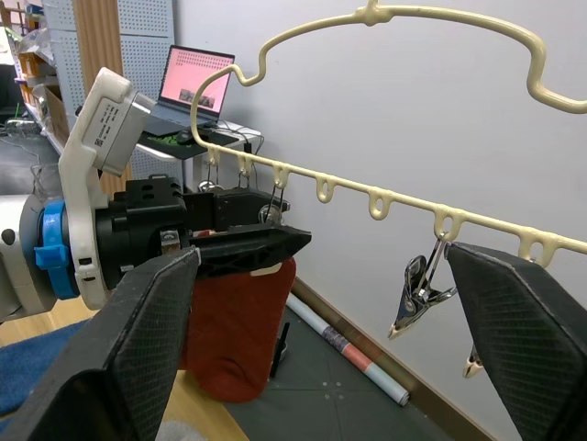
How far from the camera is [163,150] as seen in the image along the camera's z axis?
101.0cm

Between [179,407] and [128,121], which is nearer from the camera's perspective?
[128,121]

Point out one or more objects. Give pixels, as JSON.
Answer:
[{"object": "rust red sock", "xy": [233, 334]}]

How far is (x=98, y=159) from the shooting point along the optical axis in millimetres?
164

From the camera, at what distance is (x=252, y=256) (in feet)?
0.63

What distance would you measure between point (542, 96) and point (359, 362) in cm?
117.0

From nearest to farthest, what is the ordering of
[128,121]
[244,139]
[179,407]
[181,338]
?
[181,338] → [128,121] → [179,407] → [244,139]

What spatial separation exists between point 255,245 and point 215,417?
0.819 ft

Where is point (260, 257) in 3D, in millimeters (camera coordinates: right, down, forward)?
(-18, 22, 200)

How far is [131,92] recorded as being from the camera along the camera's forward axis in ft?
0.54

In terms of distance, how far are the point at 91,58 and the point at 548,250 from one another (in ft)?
1.71

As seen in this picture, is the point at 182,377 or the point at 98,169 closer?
the point at 98,169

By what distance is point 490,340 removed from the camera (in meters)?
0.08

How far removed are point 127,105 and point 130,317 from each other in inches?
5.01

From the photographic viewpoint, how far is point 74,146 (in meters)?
0.16

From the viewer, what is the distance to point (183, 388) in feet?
1.23

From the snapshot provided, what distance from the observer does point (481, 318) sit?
8.9cm

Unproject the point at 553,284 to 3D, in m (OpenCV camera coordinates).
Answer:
(0.052, 0.013, 0.071)
